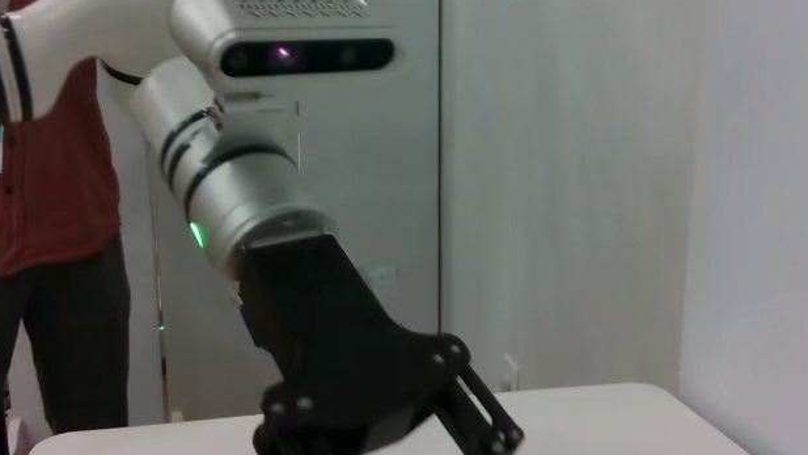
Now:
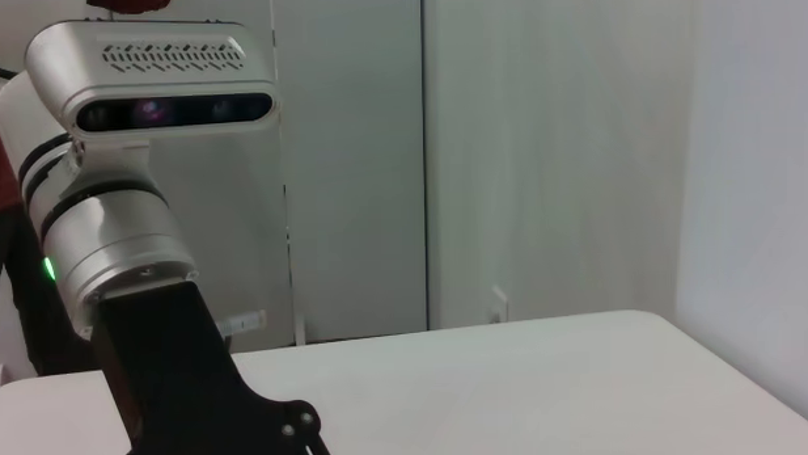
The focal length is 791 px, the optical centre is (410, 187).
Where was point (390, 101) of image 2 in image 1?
[407, 170]
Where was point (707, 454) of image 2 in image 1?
out of view
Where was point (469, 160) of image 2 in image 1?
[483, 229]
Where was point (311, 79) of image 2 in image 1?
[331, 147]
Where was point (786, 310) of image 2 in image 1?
[781, 387]
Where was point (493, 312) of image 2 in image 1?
[505, 381]
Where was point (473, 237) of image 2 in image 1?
[485, 305]
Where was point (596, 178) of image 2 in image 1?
[606, 253]
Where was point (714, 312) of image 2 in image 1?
[716, 387]
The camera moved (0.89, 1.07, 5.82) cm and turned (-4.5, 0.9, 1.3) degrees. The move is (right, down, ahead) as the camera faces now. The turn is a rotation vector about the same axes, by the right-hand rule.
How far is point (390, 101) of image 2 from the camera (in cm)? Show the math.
Match in image 1: (407, 170)
Lens distortion: small
Without the rotation = (407, 170) rotated by (4.5, -0.9, -1.3) degrees = (393, 108)
Shift in y = 108 - 101 = 7 px, too small to triangulate
Depth by eye: about 205.3 cm
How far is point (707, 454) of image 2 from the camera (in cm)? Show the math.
Match in image 1: out of view, so can't triangulate
Depth by eye: about 56.6 cm
